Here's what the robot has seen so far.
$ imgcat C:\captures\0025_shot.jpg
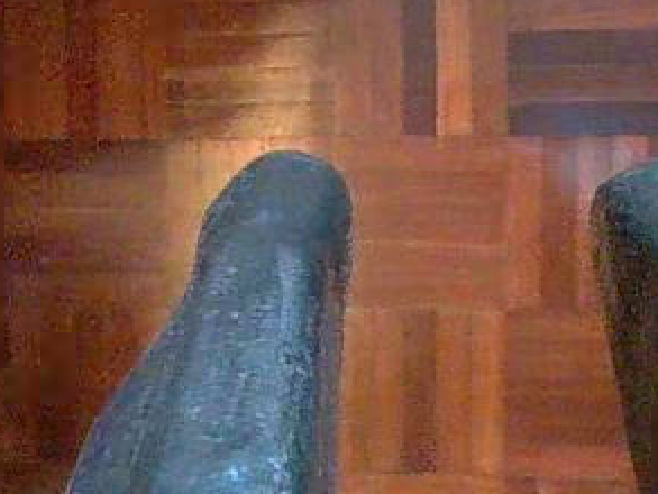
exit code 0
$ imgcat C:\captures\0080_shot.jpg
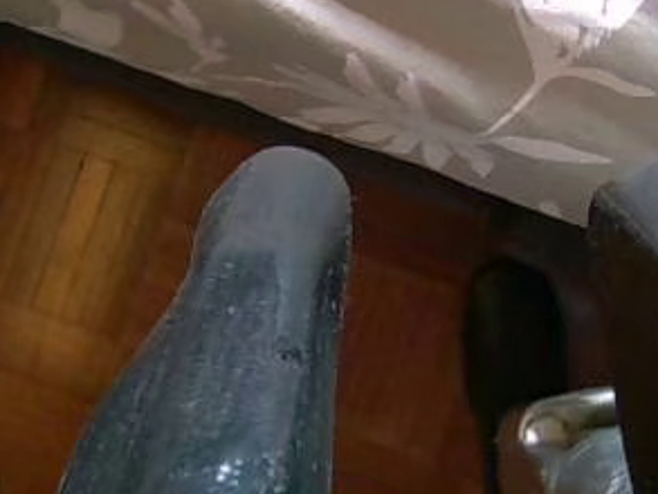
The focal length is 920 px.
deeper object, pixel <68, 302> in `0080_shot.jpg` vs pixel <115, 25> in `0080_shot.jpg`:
pixel <68, 302> in `0080_shot.jpg`
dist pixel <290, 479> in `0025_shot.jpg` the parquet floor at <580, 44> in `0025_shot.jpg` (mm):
630
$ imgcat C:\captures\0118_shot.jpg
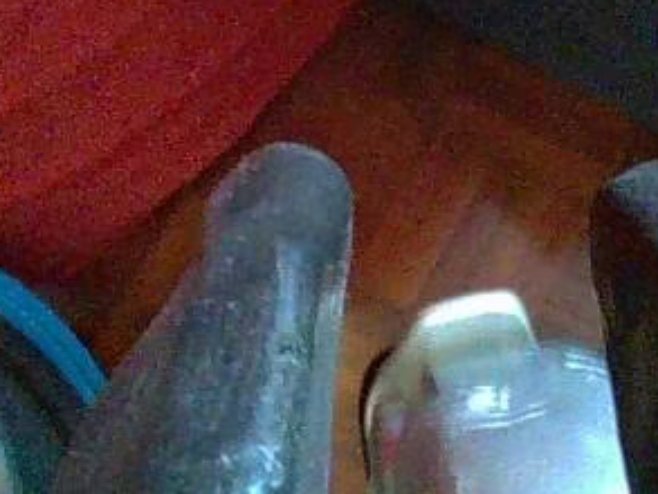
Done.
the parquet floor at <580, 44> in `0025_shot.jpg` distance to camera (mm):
639
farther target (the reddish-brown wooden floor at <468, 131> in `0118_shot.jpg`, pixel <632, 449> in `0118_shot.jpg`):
reddish-brown wooden floor at <468, 131> in `0118_shot.jpg`
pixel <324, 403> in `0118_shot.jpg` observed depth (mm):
73
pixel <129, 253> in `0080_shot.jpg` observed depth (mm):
724
